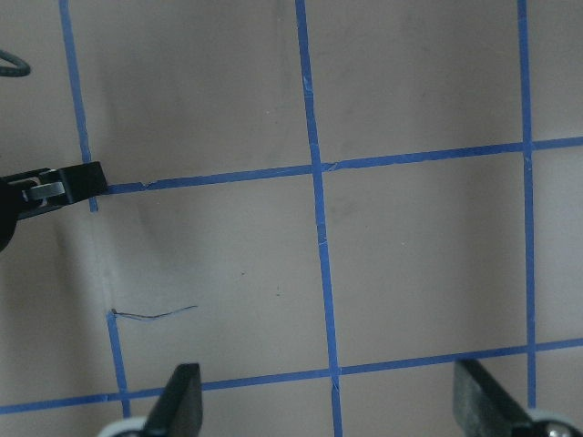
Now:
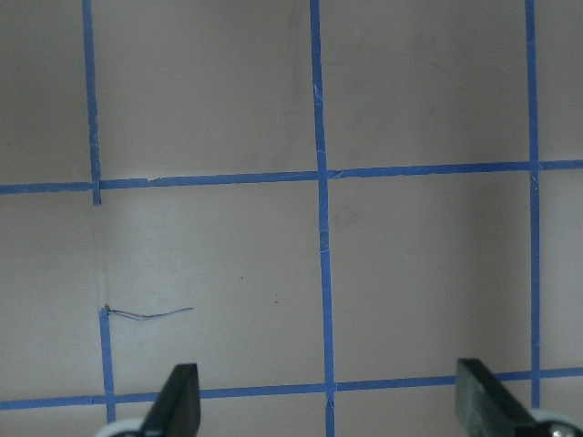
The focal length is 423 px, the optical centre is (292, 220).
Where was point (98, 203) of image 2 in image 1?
[96, 209]
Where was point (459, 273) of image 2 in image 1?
[455, 256]
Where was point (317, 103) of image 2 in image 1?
[307, 96]
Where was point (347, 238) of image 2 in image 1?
[344, 229]
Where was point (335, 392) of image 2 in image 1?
[340, 376]
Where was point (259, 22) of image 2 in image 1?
[243, 15]
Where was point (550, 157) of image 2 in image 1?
[543, 136]
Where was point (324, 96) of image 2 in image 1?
[314, 89]
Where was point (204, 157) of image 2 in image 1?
[197, 157]
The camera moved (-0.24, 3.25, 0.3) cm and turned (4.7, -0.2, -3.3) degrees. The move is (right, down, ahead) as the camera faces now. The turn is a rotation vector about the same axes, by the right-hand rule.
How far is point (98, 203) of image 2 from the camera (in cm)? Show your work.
Match in image 1: (96, 209)
Lens distortion: small
With the camera's turn undone = (96, 209) rotated by (-4.7, 0.2, 3.3) degrees = (98, 232)
Parallax in y = 232 − 203 = 29 px
Pixels from centre = 232 − 220 = 12 px
Depth = (focal length × move down − pixels from centre × move ahead) ÷ parallax = (423 × 3.25 − 12 × 0.3) ÷ 29 = (1374.75 − 3.6) ÷ 29 = 1371.15 ÷ 29 = 47.3 cm
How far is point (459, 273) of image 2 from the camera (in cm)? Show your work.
Match in image 1: (455, 256)
Lens distortion: small
With the camera's turn undone = (455, 256) rotated by (-4.7, 0.2, 3.3) degrees = (455, 301)
Parallax in y = 301 − 273 = 28 px
Pixels from centre = 301 − 220 = 81 px
Depth = (focal length × move down − pixels from centre × move ahead) ÷ parallax = (423 × 3.25 − 81 × 0.3) ÷ 28 = (1374.75 − 24.3) ÷ 28 = 1350.45 ÷ 28 = 48.2 cm
